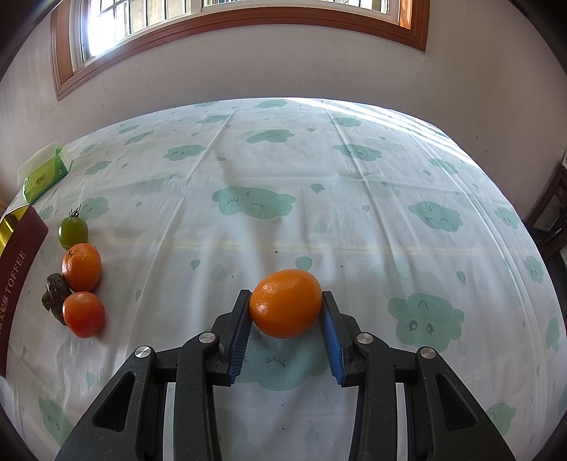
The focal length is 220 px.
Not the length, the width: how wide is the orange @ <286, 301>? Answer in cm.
3.7 centimeters.

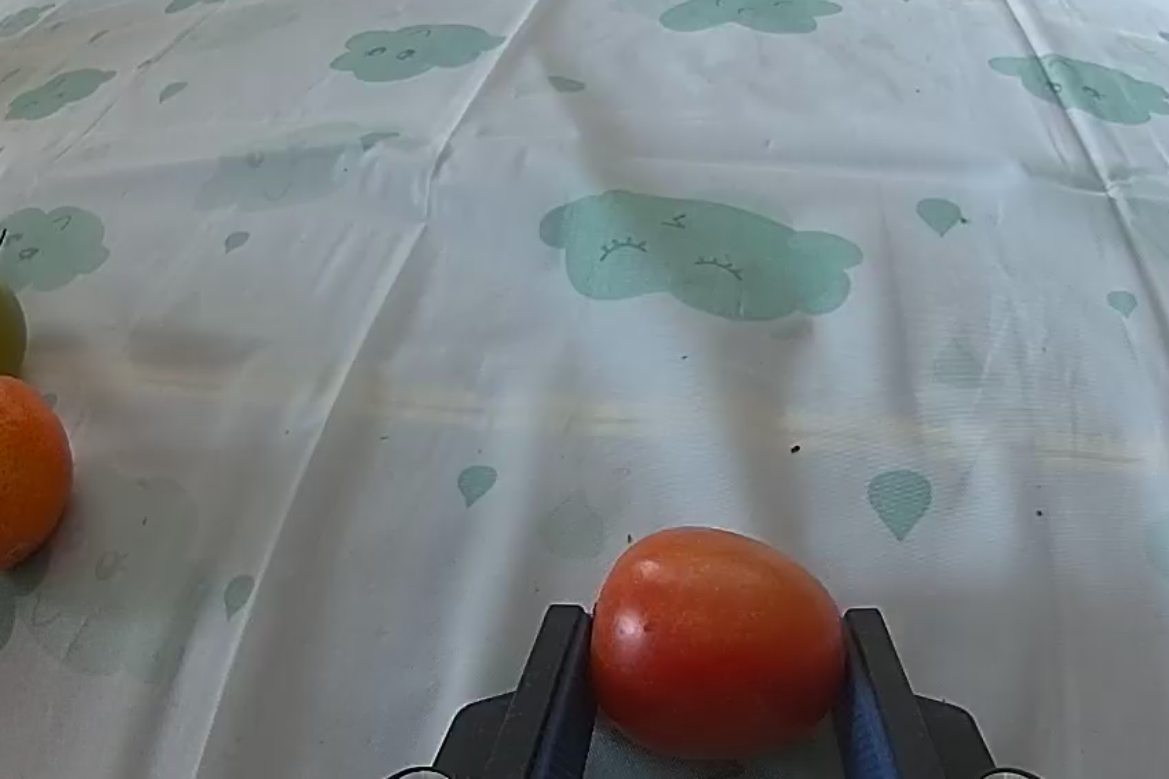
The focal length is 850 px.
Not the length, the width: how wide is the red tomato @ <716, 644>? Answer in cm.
3.3 centimeters.

